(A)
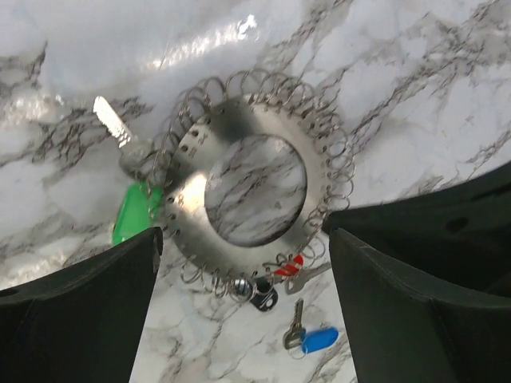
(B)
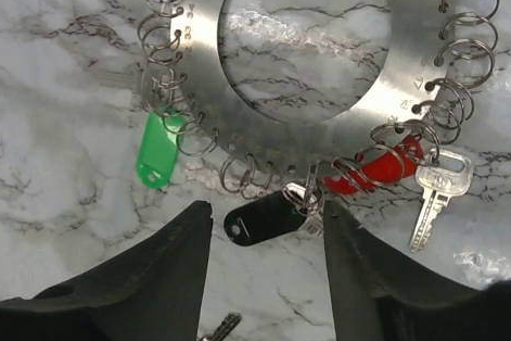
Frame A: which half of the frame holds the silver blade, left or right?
left
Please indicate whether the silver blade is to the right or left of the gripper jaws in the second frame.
right
